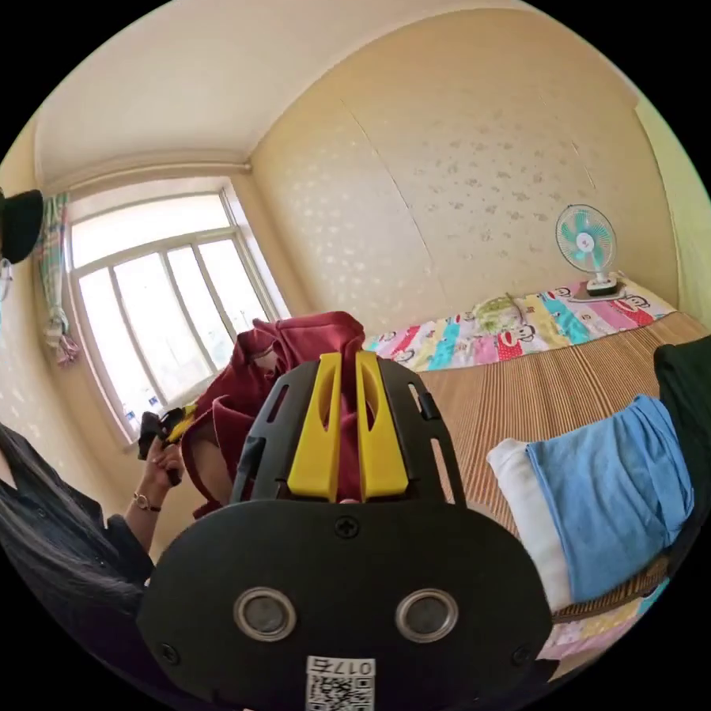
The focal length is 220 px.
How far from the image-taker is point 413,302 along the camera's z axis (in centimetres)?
149.7

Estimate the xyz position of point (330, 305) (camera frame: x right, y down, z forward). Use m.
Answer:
(-0.213, -0.437, 1.905)

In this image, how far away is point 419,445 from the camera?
0.070 meters

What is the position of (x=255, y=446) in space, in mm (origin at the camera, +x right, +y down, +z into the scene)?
(-34, 31, 67)

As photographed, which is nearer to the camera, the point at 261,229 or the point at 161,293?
the point at 161,293

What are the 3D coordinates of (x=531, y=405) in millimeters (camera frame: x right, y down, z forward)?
(458, 127, 464)

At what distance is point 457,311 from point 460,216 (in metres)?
0.596

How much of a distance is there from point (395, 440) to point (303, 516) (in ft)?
0.130

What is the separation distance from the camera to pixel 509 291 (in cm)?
111.6

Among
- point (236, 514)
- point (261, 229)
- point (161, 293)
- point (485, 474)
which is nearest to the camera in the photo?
point (236, 514)

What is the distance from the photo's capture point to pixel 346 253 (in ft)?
5.267

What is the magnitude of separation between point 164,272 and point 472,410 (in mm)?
2170

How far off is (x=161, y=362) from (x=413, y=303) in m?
1.873

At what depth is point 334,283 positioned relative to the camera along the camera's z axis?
1786 mm

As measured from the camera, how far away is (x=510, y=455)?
32.9cm

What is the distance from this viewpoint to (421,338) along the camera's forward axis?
49.53 inches

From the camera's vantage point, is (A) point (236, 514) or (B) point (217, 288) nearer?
(A) point (236, 514)

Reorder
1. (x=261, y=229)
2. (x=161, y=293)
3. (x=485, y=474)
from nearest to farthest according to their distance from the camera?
(x=485, y=474), (x=161, y=293), (x=261, y=229)

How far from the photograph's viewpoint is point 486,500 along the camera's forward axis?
323mm

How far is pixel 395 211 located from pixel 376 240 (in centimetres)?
24.6

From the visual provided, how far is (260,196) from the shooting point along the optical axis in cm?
174.1

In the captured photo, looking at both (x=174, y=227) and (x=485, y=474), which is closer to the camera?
(x=485, y=474)

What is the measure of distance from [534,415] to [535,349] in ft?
1.123
